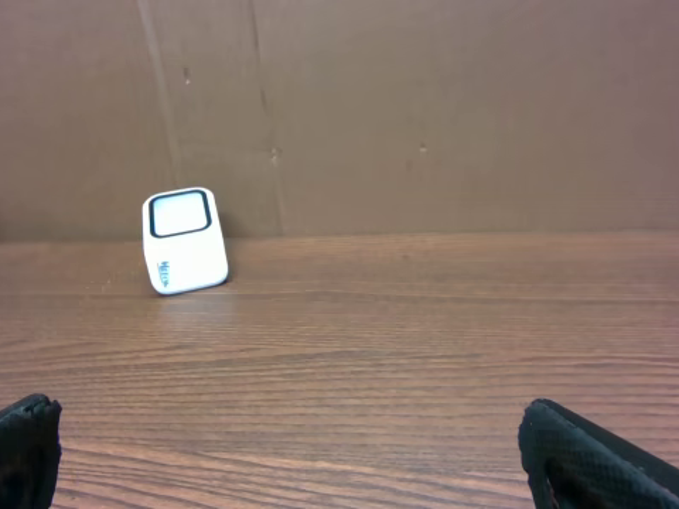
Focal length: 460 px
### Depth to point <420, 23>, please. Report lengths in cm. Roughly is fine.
The distance from the camera to point <420, 23> is 52 cm.

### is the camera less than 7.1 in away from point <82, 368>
No

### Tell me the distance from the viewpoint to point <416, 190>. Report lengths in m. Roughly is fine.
The distance from the camera to point <416, 190> is 0.61 m.

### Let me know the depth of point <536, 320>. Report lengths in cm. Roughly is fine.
Along the camera's viewing axis, point <536, 320> is 44 cm out.

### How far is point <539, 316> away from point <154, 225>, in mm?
The segment joining point <539, 316> and point <154, 225> has a length of 422 mm.

